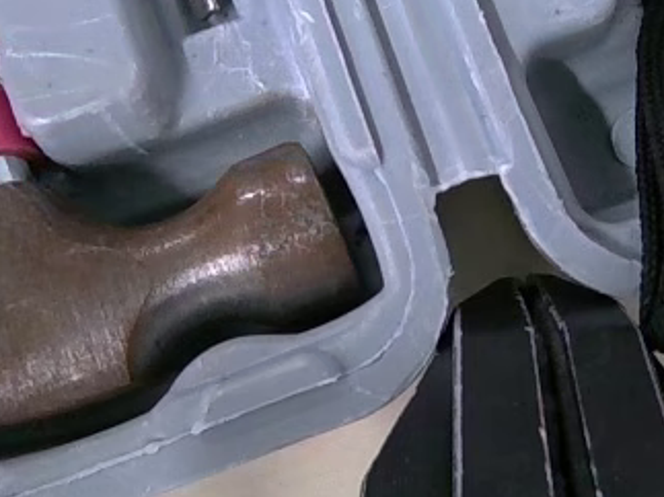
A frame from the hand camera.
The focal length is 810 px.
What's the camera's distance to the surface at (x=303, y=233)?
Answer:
8.8 centimetres
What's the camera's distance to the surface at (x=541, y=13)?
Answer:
9.0 centimetres
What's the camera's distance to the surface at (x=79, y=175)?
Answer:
10.1 centimetres
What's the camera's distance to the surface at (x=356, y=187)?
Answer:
8.7 centimetres
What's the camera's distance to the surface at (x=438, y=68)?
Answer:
9.0 centimetres
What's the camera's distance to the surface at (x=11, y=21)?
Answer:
9.9 centimetres
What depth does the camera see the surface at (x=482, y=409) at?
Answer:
7.1 centimetres
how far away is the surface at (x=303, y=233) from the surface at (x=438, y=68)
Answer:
2.4 centimetres
